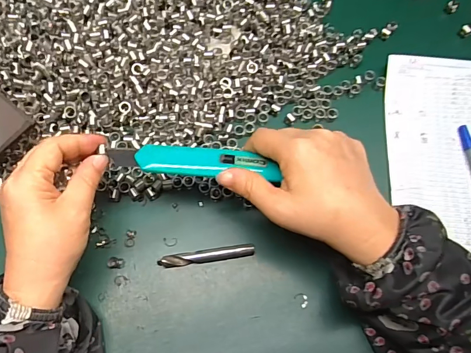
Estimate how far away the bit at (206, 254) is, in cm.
32.1
